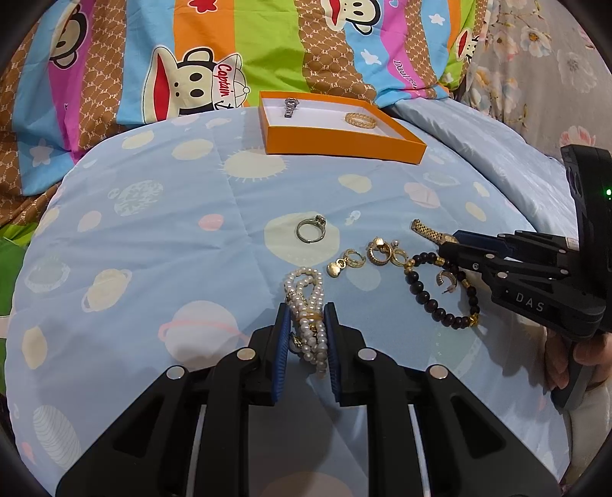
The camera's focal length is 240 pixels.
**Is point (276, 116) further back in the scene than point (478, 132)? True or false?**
False

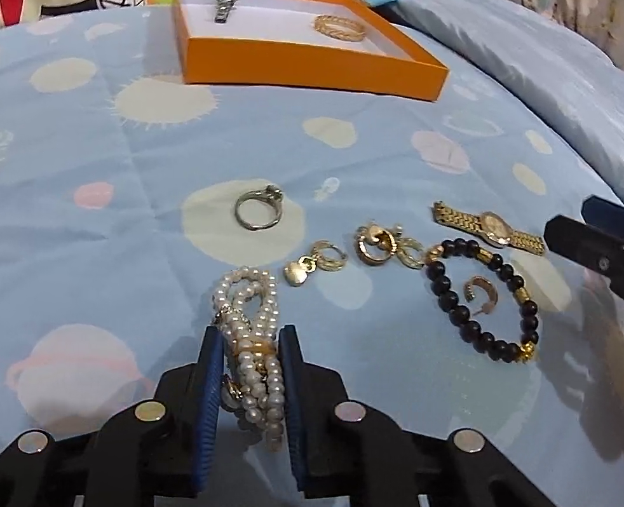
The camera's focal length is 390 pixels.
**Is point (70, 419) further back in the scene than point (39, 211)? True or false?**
False

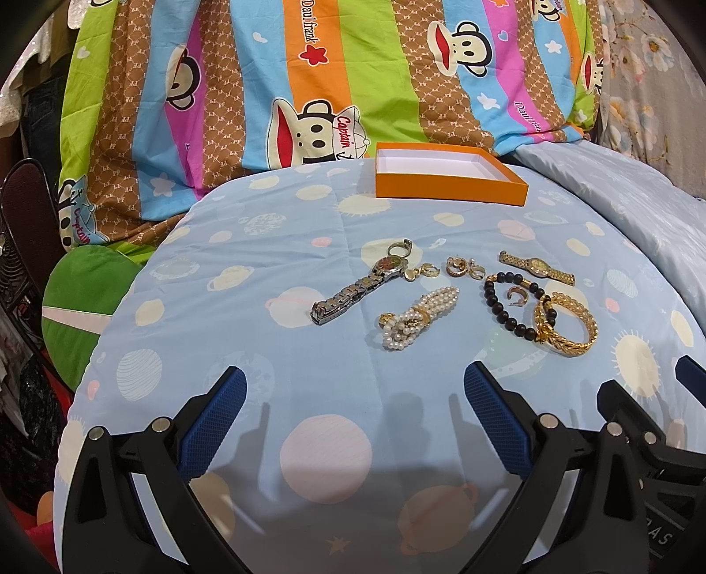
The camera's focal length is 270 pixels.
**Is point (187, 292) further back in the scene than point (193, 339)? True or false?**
True

